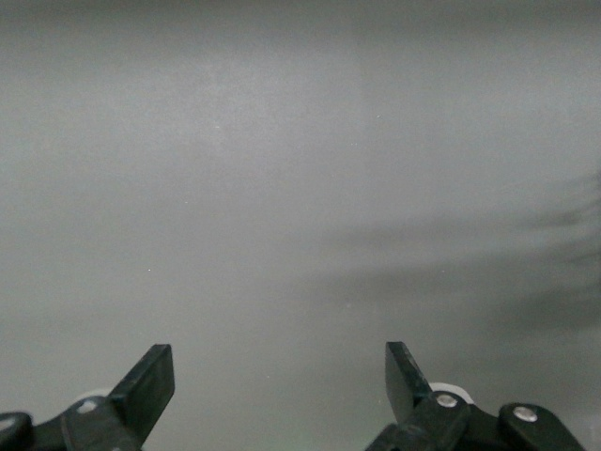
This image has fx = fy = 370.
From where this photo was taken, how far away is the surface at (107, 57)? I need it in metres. Its depth is about 0.511 m.
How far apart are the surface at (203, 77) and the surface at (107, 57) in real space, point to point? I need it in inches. That's roughly 5.4 in.
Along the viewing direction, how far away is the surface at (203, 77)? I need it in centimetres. About 51.5 cm from the camera.
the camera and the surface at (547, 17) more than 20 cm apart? Yes.
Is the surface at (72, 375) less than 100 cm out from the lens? Yes.
